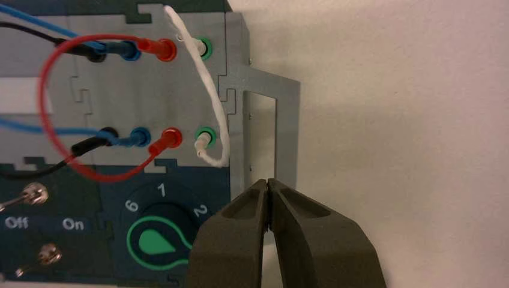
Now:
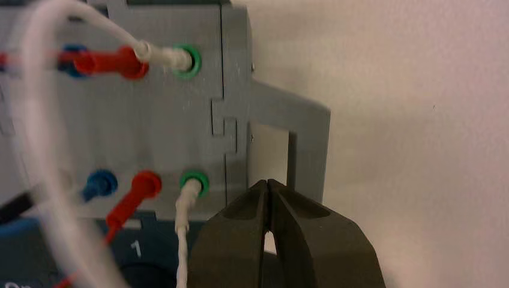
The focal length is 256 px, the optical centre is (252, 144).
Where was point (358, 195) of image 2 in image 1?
[338, 167]
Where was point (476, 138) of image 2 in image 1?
[432, 118]
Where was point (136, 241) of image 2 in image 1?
[162, 184]
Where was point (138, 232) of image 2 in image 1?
[163, 177]
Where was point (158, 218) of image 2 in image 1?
[179, 164]
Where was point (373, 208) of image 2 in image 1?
[351, 178]
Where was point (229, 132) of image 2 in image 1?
[230, 99]
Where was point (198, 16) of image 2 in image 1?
[210, 19]
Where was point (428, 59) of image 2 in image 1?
[388, 54]
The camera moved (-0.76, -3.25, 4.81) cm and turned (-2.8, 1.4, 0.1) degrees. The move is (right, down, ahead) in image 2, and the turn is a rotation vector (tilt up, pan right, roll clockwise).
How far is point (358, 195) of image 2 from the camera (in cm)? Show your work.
In image 1: (338, 167)
Lens distortion: small
Without the rotation = (338, 167) rotated by (2.8, -1.4, -0.1) degrees = (331, 154)
Parallax in y = 154 - 195 = -41 px
Pixels from centre = 154 - 144 = 10 px
Depth = (focal length * move down - pixels from centre * move ahead) / parallax = (256 * (-3.25) - 10 * 4.81) / (-41) = (-832 - 48.1) / (-41) = -880.1 / (-41) = 21.5 cm
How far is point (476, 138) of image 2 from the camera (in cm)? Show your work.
In image 1: (432, 118)
Lens distortion: small
Without the rotation = (432, 118) rotated by (2.8, -1.4, -0.1) degrees = (424, 106)
Parallax in x = 424 - 476 = -52 px
Pixels from centre = 424 - 252 = 172 px
Depth = (focal length * move right - pixels from centre * move ahead) / parallax = (256 * (-0.76) - 172 * 4.81) / (-52) = (-194.56 - 827.32) / (-52) = -1021.88 / (-52) = 19.7 cm
